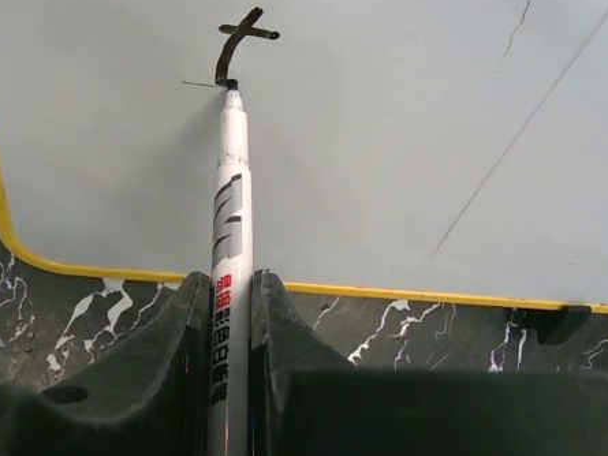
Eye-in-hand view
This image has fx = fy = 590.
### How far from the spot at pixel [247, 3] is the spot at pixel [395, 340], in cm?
About 19.9 centimeters.

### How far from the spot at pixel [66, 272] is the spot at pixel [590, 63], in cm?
About 20.9 centimeters.

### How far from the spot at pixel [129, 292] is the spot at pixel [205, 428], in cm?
About 17.2 centimeters.

